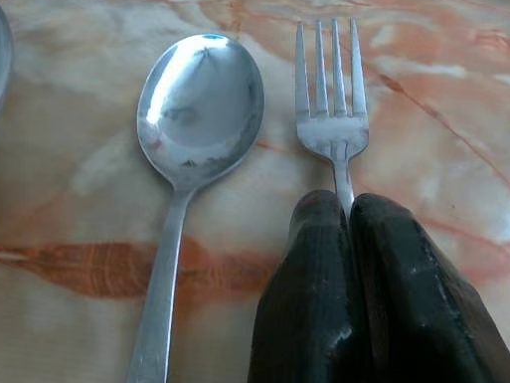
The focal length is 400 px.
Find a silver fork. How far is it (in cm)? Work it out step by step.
Pixel: (335, 134)
Endpoints: (296, 122), (367, 116)
Apparent span = √((367 − 296)² + (122 − 116)²) = 71 px
Physical span ≈ 2.4 cm
Depth = focal length × physical span ÷ apparent span = 400 × 2.4 ÷ 71 = 13.5 cm
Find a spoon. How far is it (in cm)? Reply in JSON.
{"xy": [200, 108], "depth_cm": 13.8}
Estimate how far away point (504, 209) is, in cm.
11.9
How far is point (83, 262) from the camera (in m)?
0.104
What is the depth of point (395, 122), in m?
0.140
